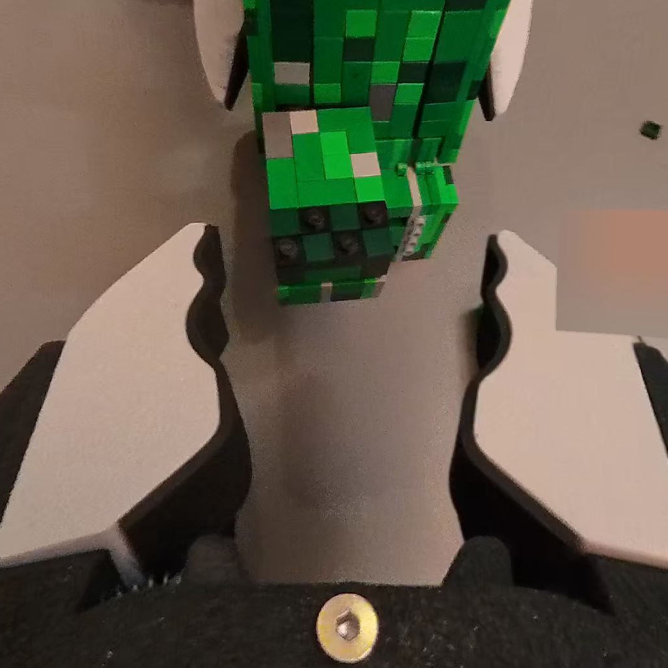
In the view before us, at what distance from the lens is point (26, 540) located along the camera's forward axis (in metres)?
0.065

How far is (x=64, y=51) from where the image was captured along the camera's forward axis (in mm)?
246

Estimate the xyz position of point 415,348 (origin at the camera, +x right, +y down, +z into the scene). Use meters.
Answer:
(0.033, 0.004, 0.213)

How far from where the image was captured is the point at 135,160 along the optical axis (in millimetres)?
231

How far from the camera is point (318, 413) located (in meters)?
0.205

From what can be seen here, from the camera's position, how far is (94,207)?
224 millimetres

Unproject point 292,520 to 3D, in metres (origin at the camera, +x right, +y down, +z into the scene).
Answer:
(-0.014, 0.064, 0.195)

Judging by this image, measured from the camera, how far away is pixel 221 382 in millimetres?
84

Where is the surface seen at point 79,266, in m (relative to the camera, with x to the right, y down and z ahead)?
(-0.105, -0.030, 0.217)

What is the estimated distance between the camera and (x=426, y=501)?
198 millimetres

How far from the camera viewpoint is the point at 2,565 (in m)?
0.063

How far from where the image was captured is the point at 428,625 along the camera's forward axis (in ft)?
0.175

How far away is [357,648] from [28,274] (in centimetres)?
21.1
